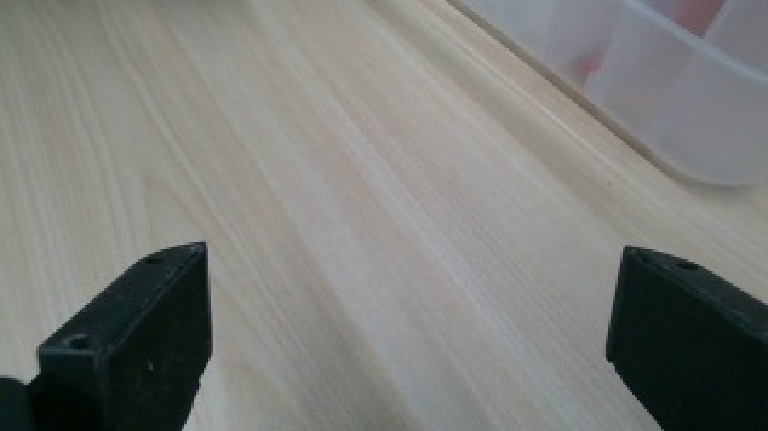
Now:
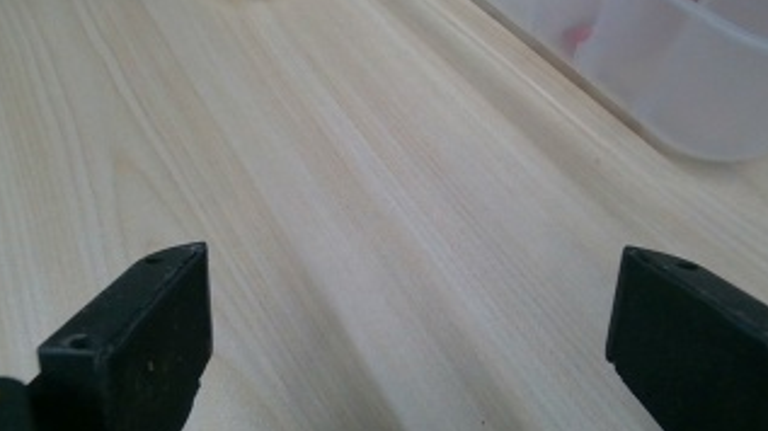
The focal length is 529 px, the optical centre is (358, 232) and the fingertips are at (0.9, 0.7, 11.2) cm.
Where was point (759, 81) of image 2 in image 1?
[762, 112]
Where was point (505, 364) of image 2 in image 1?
[523, 377]
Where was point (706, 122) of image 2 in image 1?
[712, 149]
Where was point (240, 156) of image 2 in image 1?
[266, 178]
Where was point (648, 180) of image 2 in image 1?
[656, 202]
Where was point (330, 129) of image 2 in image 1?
[353, 153]
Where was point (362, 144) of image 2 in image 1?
[383, 167]
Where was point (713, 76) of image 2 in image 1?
[718, 107]
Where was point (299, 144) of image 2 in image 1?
[323, 166]
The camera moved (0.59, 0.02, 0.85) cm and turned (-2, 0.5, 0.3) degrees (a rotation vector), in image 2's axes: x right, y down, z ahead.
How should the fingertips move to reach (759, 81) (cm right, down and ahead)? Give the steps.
Match in image 1: (762, 112)
Lens distortion: small
With the camera's turn undone = (762, 112) rotated by (2, -0.5, -0.3) degrees = (757, 91)
Disparity in y = 91 − 81 = 10 px
Pixels from centre = 91 − 232 = -141 px
Depth = (focal length × move down − pixels from centre × move ahead) ÷ disparity = (529 × 0.02 − (-141) × 0.85) ÷ 10 = (10.58 − (-119.85)) ÷ 10 = 130.43 ÷ 10 = 13.0 cm
Right of the camera ≈ 10.0 cm
Down from the camera ≈ -3.8 cm
Offset = (right, down, depth) − fingertips = (10.0, -3.8, 13.0) − (0.9, 0.7, 11.2) = (9.1, -4.5, 1.8) cm
Between the fingers? no
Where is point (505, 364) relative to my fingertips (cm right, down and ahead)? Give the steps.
Match in image 1: (523, 377)
Lens distortion: small
With the camera's turn undone = (523, 377) rotated by (2, -0.5, -0.3) degrees = (517, 356)
Disparity in x = 517 − 505 = 12 px
Pixels from centre = 517 − 358 = 159 px
Depth = (focal length × move right − pixels from centre × move ahead) ÷ disparity = (529 × 0.59 − 159 × 0.85) ÷ 12 = (312.11 − 135.15) ÷ 12 = 176.96 ÷ 12 = 14.7 cm
Right of the camera = (x − centre x) × depth ÷ focal length = (505 − 358) × 14.7 ÷ 529 = 4.1 cm
Down from the camera = (y − centre y) × depth ÷ focal length = (364 − 232) × 14.7 ÷ 529 = 3.7 cm
Offset = (right, down, depth) − fingertips = (4.1, 3.7, 14.7) − (0.9, 0.7, 11.2) = (3.2, 3.0, 3.5) cm
Between the fingers? no
